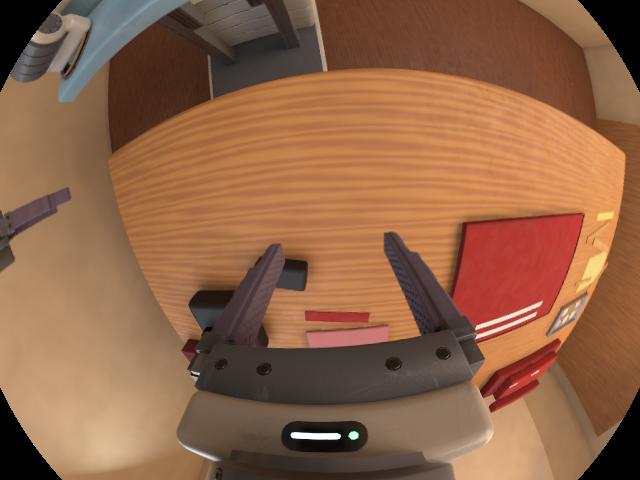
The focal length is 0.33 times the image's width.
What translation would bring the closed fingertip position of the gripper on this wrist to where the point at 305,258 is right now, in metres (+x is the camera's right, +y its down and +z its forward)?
(-0.044, 0.037, 0.326)

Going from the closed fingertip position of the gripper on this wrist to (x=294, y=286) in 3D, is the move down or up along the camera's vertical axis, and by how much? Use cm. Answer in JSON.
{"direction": "down", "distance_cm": 9.9}

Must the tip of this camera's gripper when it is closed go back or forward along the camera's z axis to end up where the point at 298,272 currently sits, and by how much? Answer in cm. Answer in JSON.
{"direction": "forward", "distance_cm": 28.5}

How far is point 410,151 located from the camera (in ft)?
1.249

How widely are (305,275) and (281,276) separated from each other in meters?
0.053

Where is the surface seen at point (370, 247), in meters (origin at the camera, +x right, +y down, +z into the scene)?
(0.115, 0.017, 0.473)

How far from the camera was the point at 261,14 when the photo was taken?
1.484ft

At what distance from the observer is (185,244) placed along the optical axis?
501 millimetres

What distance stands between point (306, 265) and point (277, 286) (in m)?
0.083

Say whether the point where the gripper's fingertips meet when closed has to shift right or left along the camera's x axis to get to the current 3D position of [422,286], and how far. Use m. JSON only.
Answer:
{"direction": "right", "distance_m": 0.039}

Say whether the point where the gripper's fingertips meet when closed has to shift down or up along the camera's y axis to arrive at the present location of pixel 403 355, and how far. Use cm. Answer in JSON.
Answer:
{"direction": "down", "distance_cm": 2.7}

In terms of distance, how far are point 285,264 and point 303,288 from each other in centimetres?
6.8

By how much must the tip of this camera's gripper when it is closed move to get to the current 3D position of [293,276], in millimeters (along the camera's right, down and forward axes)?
(-68, 74, 289)

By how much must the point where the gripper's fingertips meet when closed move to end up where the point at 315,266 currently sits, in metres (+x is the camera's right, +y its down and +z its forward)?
(-0.021, 0.057, 0.333)

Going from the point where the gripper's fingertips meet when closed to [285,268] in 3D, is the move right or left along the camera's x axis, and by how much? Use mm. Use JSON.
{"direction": "left", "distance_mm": 85}

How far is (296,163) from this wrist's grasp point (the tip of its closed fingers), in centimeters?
29.3

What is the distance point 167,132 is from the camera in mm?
378

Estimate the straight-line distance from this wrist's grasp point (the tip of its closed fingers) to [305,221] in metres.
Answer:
0.295

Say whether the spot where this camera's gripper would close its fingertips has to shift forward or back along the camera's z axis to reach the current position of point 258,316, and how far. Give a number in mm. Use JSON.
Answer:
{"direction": "back", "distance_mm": 62}

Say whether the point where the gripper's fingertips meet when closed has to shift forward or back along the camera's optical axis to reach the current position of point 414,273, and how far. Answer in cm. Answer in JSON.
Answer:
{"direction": "back", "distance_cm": 6.4}
